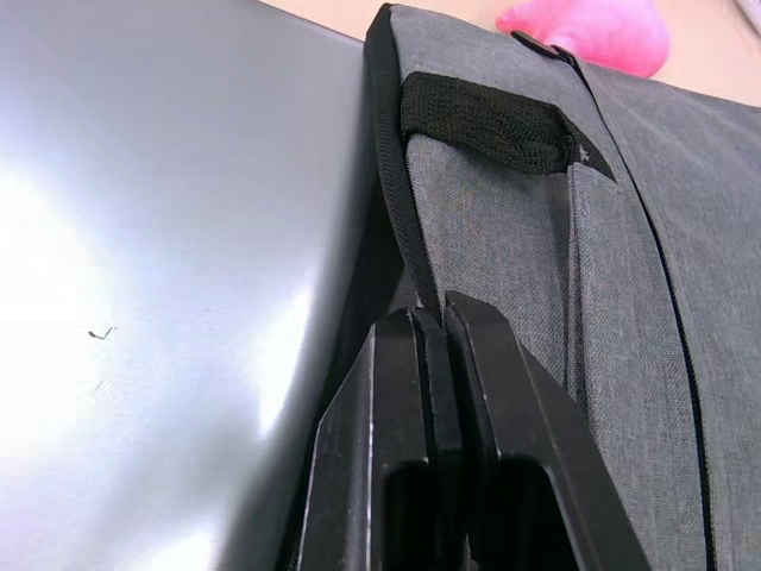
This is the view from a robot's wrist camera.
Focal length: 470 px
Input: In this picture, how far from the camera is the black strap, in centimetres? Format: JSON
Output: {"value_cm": 12.9}
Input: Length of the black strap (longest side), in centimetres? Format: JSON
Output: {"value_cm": 5.0}
